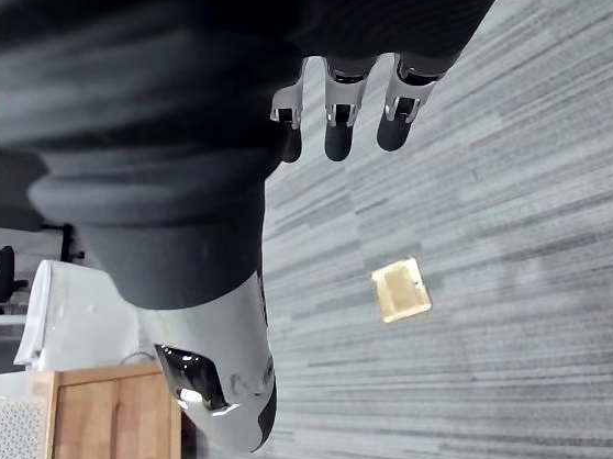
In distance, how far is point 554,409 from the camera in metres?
0.49

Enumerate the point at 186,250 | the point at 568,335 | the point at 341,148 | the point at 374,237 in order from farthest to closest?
the point at 374,237
the point at 568,335
the point at 341,148
the point at 186,250

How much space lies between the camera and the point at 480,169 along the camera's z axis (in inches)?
24.31

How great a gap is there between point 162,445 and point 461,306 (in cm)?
95.8

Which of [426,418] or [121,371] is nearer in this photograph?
[426,418]

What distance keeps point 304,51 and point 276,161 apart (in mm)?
26

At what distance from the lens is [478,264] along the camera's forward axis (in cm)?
59.4

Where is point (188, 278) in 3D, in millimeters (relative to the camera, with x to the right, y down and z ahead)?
(-23, 9, 63)

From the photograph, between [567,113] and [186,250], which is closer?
[186,250]

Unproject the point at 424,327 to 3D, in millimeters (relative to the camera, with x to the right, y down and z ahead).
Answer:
(227, 190, 643)

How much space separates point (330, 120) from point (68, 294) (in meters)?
1.70

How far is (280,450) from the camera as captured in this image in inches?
33.98

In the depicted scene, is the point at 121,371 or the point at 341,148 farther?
the point at 121,371

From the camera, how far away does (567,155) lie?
1.734 ft

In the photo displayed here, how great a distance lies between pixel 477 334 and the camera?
0.58m

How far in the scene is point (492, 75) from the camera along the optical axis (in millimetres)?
629

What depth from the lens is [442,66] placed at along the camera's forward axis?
10.7 centimetres

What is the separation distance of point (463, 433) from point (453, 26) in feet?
2.20

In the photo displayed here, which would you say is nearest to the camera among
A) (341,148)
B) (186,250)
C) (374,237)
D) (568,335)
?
(186,250)

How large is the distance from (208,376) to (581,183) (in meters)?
0.63

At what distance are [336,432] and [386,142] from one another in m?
0.76

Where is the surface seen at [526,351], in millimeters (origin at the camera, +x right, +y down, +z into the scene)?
(344, 192, 523)

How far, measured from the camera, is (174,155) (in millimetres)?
51
